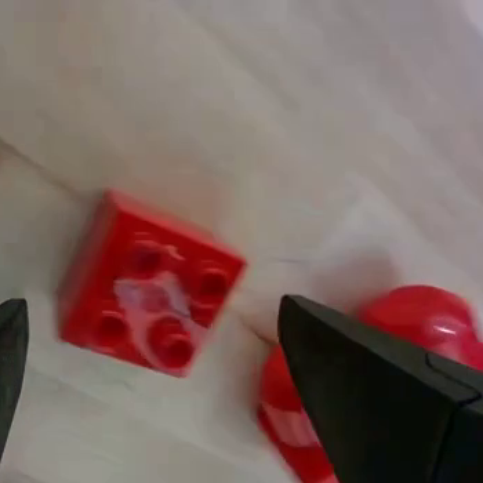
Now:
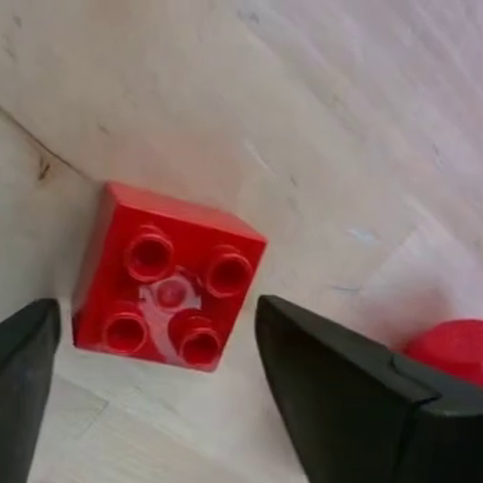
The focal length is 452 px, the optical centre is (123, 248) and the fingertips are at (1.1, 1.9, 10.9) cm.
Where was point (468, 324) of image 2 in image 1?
[413, 291]
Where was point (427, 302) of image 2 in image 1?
[373, 272]
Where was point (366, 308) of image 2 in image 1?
[313, 278]
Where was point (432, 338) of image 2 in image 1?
[379, 304]
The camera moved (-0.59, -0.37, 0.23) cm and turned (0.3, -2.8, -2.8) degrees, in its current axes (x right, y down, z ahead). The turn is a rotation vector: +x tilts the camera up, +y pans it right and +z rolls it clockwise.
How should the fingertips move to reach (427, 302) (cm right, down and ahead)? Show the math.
Same point in image 1: (373, 272)
Lens distortion: small
Corrected for the turn = (373, 272) rotated by (-0.3, 2.8, 2.8) degrees = (401, 288)
Parallax in x = 401 - 427 = -26 px
Pixels from centre = 401 - 123 = 278 px
Depth = (focal length * move right - pixels from centre * move ahead) / parallax = (452 * (-0.59) - 278 * 0.23) / (-26) = (-266.68 - 63.94) / (-26) = -330.62 / (-26) = 12.7 cm
Right of the camera = (x - centre x) * depth / focal length = (427 - 123) * 12.7 / 452 = 8.5 cm
Down from the camera = (y - centre y) * depth / focal length = (302 - 248) * 12.7 / 452 = 1.5 cm
Offset = (right, down, depth) - fingertips = (8.5, 1.5, 12.7) - (1.1, 1.9, 10.9) = (7.4, -0.4, 1.8) cm
Would the fingertips close on that exact spot? no
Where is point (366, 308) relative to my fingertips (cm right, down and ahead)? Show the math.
Same point in image 1: (313, 278)
Lens distortion: small
Corrected for the turn = (313, 278) rotated by (-0.3, 2.8, 2.8) degrees = (338, 291)
Parallax in x = 338 - 366 = -28 px
Pixels from centre = 338 - 123 = 215 px
Depth = (focal length * move right - pixels from centre * move ahead) / parallax = (452 * (-0.59) - 215 * 0.23) / (-28) = (-266.68 - 49.45) / (-28) = -316.13 / (-28) = 11.3 cm
Right of the camera = (x - centre x) * depth / focal length = (366 - 123) * 11.3 / 452 = 6.1 cm
Down from the camera = (y - centre y) * depth / focal length = (308 - 248) * 11.3 / 452 = 1.5 cm
Offset = (right, down, depth) - fingertips = (6.1, 1.5, 11.3) - (1.1, 1.9, 10.9) = (5.0, -0.4, 0.4) cm
Would the fingertips close on that exact spot? no
